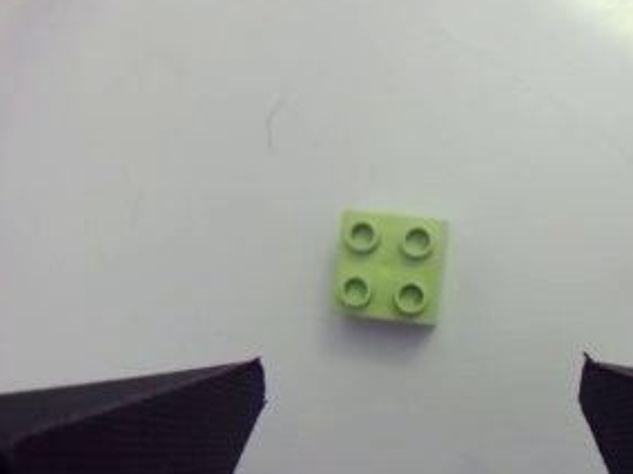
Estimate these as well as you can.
> Of the two, the surface at [112, 116] and the surface at [462, 30], which is closest to the camera?
The surface at [462, 30] is closer.
> Of the two, the surface at [413, 56] and the surface at [39, 212], which is closest to the camera?
The surface at [413, 56] is closer.
> Of the two, the surface at [23, 130] and the surface at [600, 79], which is closest to the camera?
The surface at [600, 79] is closer.
> Please tell me the depth of the surface at [435, 190] as seen from the camera. (Unit: cm)
Somewhere near 16.3 cm.
